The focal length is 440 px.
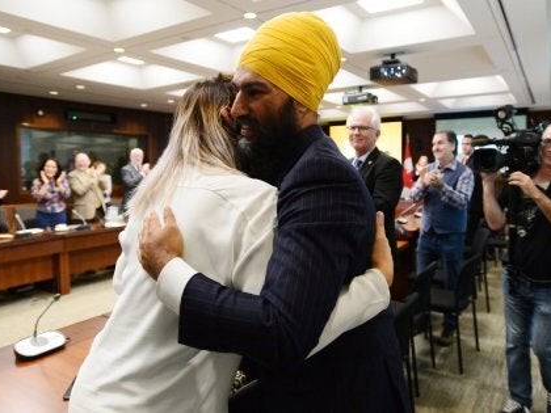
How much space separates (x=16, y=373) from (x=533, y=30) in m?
5.18

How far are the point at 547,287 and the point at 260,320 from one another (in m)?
2.03

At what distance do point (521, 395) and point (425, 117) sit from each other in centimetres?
1126

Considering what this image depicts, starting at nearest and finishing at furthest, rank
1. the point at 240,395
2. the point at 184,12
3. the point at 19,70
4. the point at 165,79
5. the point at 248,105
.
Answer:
the point at 248,105 < the point at 240,395 < the point at 184,12 < the point at 19,70 < the point at 165,79

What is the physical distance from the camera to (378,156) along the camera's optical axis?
2.87m

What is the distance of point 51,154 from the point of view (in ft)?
29.2

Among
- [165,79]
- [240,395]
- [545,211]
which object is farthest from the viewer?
[165,79]

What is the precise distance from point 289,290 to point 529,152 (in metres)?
2.00

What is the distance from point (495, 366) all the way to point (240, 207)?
3110mm

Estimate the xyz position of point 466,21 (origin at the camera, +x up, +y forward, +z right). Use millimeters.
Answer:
(1875, 4492, 1934)

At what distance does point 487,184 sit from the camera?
242cm

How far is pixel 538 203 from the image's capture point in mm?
2066

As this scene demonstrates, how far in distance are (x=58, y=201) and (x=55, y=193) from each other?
109 mm

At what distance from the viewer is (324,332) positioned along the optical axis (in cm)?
73

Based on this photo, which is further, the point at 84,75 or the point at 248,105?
the point at 84,75

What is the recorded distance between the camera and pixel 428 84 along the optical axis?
8.89 metres

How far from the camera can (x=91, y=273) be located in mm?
6211

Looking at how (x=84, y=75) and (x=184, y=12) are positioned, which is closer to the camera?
(x=184, y=12)

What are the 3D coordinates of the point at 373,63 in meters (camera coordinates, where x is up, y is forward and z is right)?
(1.92, 5.95, 1.31)

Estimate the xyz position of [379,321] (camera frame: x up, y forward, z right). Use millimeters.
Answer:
(-240, 919, 216)

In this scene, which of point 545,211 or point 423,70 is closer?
point 545,211

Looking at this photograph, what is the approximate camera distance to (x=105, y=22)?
14.9 ft

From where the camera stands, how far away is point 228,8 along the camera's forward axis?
3.76 metres
